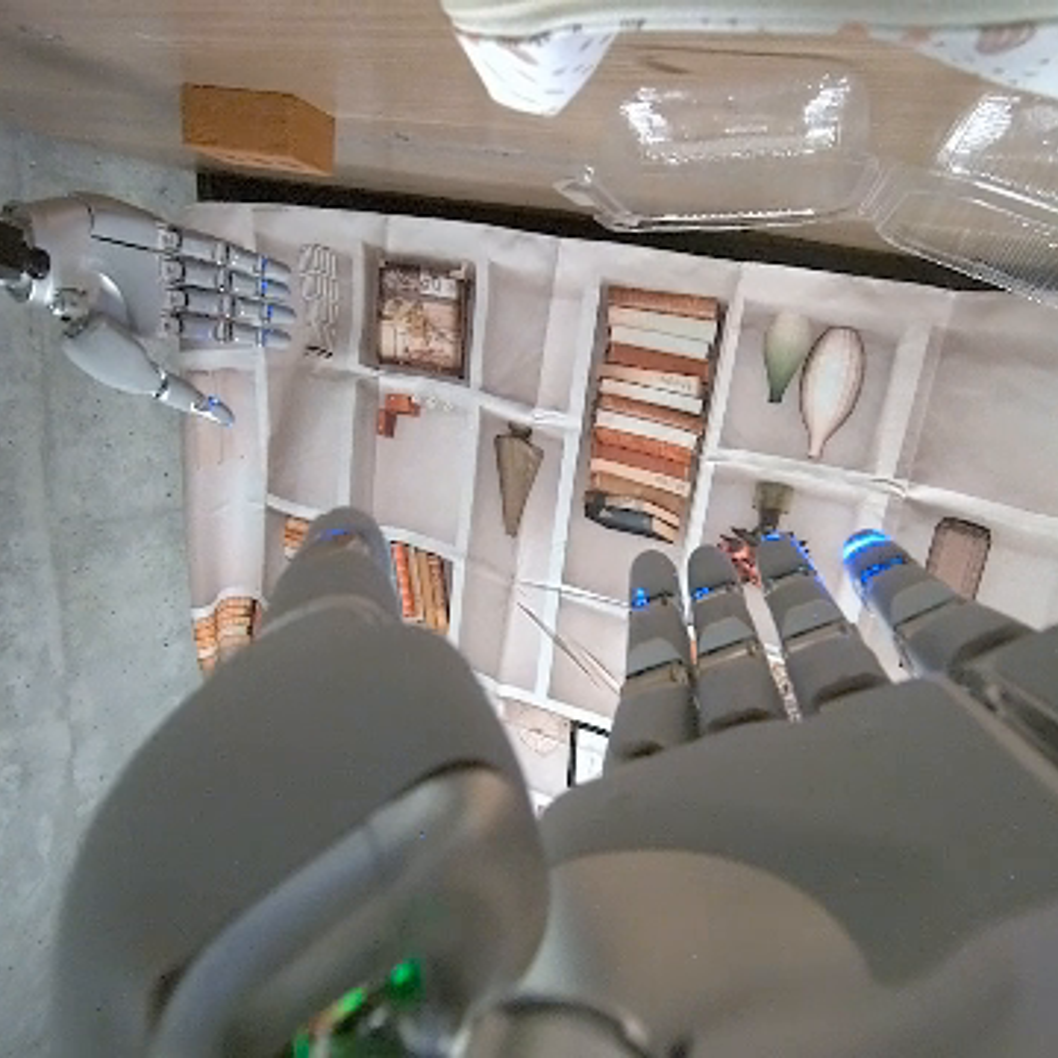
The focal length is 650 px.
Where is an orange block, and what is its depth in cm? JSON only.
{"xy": [263, 124], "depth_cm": 48.0}
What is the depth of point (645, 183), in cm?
38.4
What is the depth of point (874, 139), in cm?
34.9
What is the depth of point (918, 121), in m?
0.32
